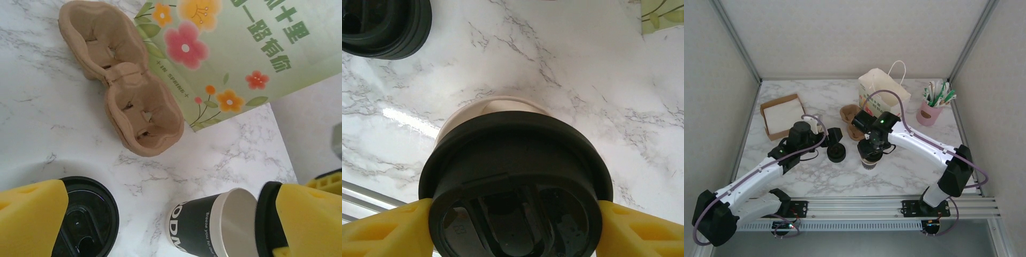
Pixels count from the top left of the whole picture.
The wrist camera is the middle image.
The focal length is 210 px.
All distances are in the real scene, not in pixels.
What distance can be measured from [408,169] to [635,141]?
10.66 inches

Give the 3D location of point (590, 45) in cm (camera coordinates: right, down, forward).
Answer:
(7.9, -8.6, 21.4)

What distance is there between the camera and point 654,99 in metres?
0.230

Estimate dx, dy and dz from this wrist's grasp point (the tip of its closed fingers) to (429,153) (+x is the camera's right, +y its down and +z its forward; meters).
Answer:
(-0.098, -0.009, 0.153)

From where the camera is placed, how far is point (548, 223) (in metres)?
0.079

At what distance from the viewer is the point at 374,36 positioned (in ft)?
0.533

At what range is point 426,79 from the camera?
222 mm

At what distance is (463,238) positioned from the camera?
3.30 inches

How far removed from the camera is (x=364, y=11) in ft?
0.526

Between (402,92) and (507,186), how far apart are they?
20.5 cm

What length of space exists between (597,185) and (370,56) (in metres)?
0.200

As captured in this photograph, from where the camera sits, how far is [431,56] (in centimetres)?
21.6

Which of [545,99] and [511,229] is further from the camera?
[545,99]

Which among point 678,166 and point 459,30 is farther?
point 678,166

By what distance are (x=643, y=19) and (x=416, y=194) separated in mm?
317

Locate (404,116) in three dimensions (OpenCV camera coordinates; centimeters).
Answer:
(-12.1, -1.5, 23.3)

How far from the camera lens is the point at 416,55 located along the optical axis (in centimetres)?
21.5

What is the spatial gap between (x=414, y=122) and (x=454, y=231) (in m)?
0.183

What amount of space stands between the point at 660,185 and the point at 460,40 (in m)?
0.288

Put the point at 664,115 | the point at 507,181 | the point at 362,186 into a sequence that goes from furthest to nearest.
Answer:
the point at 362,186 > the point at 664,115 > the point at 507,181

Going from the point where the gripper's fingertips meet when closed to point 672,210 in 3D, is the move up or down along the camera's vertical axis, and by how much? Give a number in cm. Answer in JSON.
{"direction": "down", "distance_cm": 6.8}

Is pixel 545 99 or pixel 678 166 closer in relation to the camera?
pixel 545 99

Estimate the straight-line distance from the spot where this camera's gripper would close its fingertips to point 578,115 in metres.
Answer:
0.167

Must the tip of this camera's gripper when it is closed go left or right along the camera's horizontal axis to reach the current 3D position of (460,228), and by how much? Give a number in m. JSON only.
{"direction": "left", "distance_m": 0.021}

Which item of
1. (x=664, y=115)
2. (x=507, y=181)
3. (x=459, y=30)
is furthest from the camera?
(x=664, y=115)

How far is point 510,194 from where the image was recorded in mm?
73

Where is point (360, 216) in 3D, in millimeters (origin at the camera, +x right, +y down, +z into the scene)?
(-199, 111, 271)
